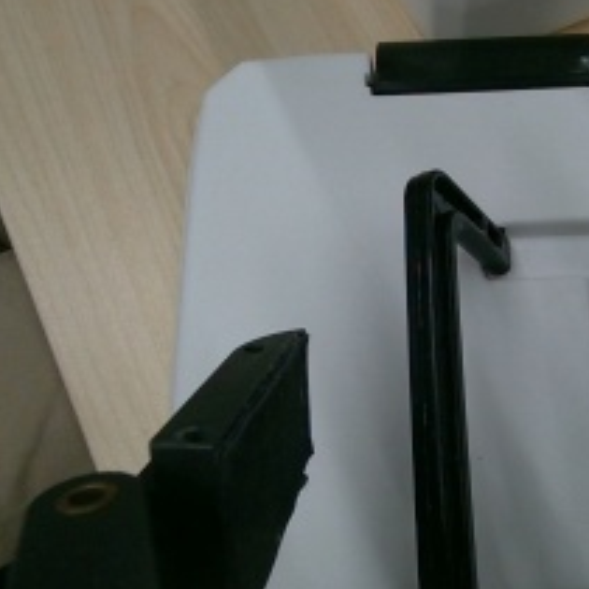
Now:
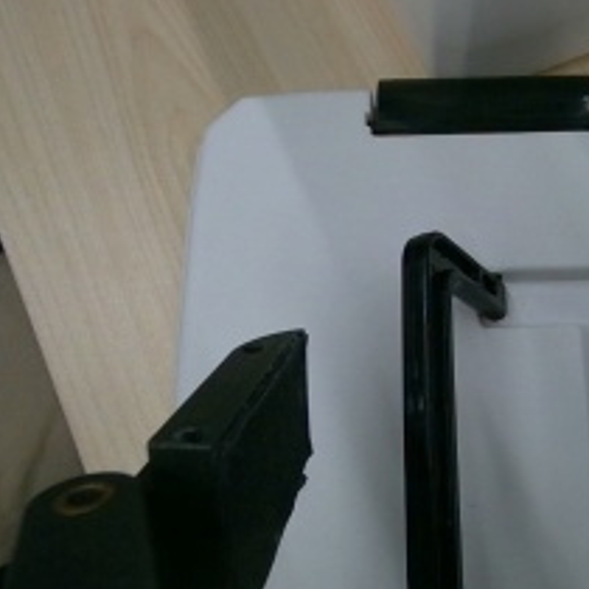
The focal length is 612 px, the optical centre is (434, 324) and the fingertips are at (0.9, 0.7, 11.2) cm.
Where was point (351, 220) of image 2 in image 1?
[353, 179]
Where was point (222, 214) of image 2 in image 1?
[223, 176]
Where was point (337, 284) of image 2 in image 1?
[341, 243]
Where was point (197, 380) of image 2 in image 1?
[199, 370]
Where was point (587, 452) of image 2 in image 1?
out of view
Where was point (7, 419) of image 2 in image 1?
[6, 409]
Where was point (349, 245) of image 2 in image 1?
[351, 202]
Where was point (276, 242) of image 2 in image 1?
[277, 203]
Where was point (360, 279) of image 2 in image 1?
[363, 239]
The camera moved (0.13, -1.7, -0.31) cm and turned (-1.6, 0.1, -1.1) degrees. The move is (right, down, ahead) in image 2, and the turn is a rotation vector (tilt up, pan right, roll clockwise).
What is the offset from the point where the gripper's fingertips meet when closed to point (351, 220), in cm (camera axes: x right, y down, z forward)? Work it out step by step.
In image 1: (353, 179)
Lens distortion: small
Without the rotation = (353, 179) rotated by (1.6, -0.1, 1.1) degrees = (354, 159)
Shift in y = 159 - 220 = -61 px
Pixels from centre = 159 - 324 = -165 px
Depth = (focal length × move down - pixels from centre × move ahead) / shift = (612 × (-1.7) - (-165) × (-0.31)) / (-61) = (-1040.4 - 51.15) / (-61) = -1091.55 / (-61) = 17.9 cm
Right of the camera = (x - centre x) × depth / focal length = (351 - 434) × 17.9 / 612 = -2.4 cm
Down from the camera = (y - centre y) × depth / focal length = (220 - 324) × 17.9 / 612 = -3.0 cm
Offset = (right, down, depth) - fingertips = (-2.4, -3.0, 17.9) - (0.9, 0.7, 11.2) = (-3.3, -3.7, 6.7) cm
Would the fingertips close on that exact spot? no
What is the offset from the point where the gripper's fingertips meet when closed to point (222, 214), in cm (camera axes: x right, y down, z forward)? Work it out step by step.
In image 1: (223, 176)
Lens distortion: small
Without the rotation = (223, 176) rotated by (1.6, -0.1, 1.1) degrees = (223, 154)
Shift in y = 154 - 214 = -60 px
Pixels from centre = 154 - 324 = -170 px
Depth = (focal length × move down - pixels from centre × move ahead) / shift = (612 × (-1.7) - (-170) × (-0.31)) / (-60) = (-1040.4 - 52.7) / (-60) = -1093.1 / (-60) = 18.2 cm
Right of the camera = (x - centre x) × depth / focal length = (222 - 434) × 18.2 / 612 = -6.3 cm
Down from the camera = (y - centre y) × depth / focal length = (214 - 324) × 18.2 / 612 = -3.3 cm
Offset = (right, down, depth) - fingertips = (-6.3, -3.3, 18.2) - (0.9, 0.7, 11.2) = (-7.2, -4.0, 7.0) cm
Would the fingertips close on that exact spot? no
